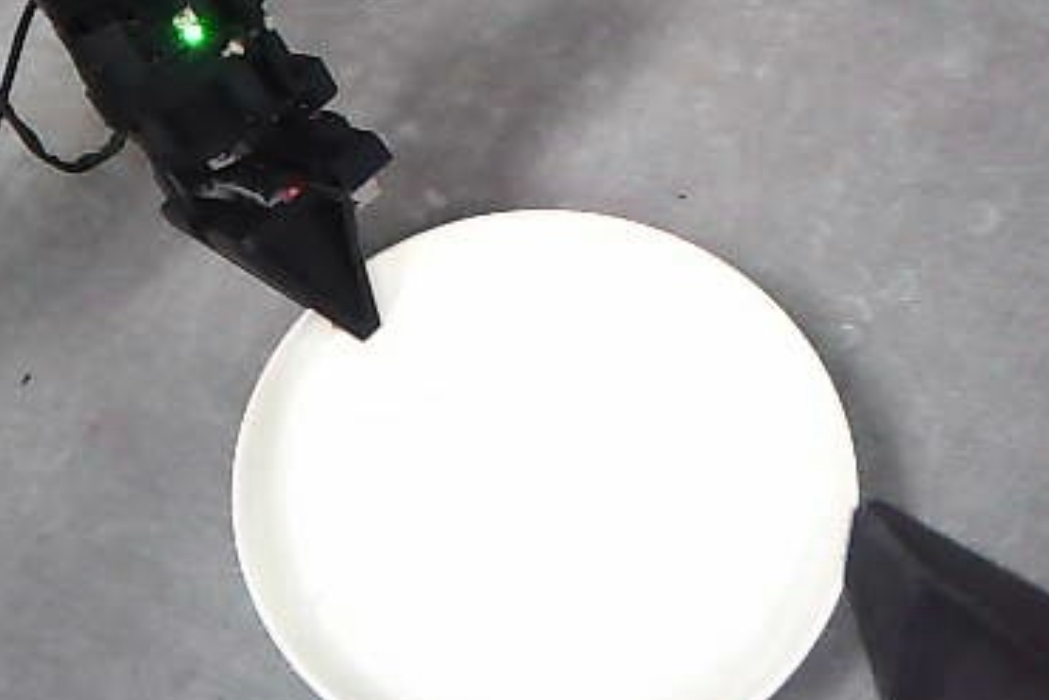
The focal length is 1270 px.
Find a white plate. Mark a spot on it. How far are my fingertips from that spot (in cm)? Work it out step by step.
Where the fingertips would meet: pixel (387, 546), depth ≈ 12.3 cm
White plate: pixel (545, 514), depth ≈ 45.0 cm
Ahead = object depth - fingertip depth = 45.0 - 12.3 = 32.7 cm
Right of the fingertips ≈ 5.8 cm
Down from the fingertips ≈ 6.7 cm
Distance = sqrt(ahead^2 + right^2 + down^2) = sqrt(32.7^2 + 5.8^2 + 6.7^2) = 33.9 cm
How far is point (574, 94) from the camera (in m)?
0.555
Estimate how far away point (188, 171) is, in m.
0.418
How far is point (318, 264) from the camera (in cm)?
44.8
